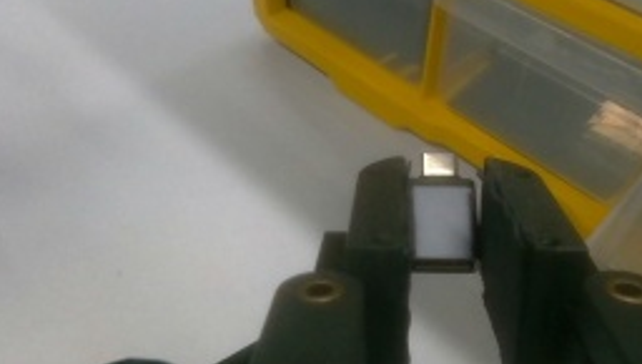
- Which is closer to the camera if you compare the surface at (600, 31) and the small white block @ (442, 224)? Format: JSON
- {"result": "small white block @ (442, 224)"}
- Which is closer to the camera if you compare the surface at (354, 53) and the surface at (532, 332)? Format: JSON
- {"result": "surface at (532, 332)"}
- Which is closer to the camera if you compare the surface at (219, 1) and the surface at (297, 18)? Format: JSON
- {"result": "surface at (297, 18)"}
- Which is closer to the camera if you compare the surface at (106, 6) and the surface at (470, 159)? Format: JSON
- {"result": "surface at (470, 159)"}
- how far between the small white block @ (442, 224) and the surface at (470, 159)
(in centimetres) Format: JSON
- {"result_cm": 20.8}
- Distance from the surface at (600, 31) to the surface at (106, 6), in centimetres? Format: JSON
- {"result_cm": 33.6}
